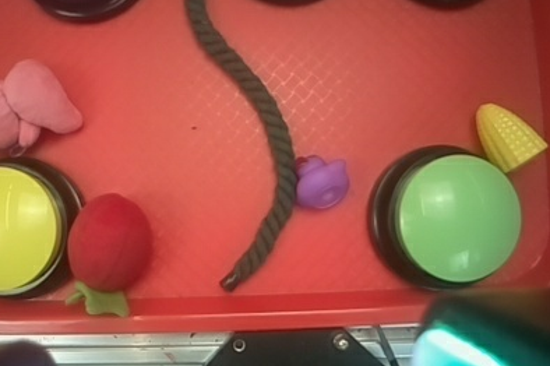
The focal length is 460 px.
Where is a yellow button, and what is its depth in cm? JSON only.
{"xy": [0, 229], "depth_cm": 24.5}
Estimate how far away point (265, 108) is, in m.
0.274
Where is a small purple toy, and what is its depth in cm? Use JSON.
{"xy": [320, 185], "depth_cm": 26.0}
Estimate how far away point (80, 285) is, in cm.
25.2
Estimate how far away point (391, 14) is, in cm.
28.0
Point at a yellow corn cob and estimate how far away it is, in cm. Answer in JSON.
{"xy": [508, 133], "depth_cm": 25.9}
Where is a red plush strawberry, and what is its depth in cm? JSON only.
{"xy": [110, 245], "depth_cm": 24.1}
